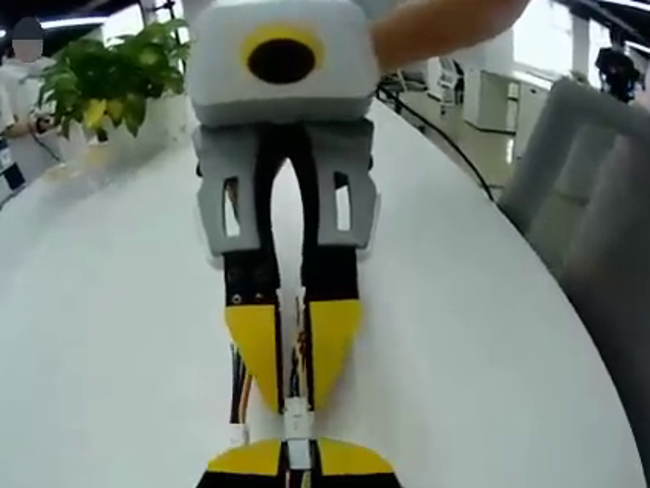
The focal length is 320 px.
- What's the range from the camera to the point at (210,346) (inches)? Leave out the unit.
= 7.9
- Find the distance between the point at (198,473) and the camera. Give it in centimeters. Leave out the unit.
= 12.8
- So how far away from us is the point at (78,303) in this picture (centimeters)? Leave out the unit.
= 24.8
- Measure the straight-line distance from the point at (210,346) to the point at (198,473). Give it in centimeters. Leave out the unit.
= 8.9
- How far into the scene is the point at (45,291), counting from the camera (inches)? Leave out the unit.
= 10.7
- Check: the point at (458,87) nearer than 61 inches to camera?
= no
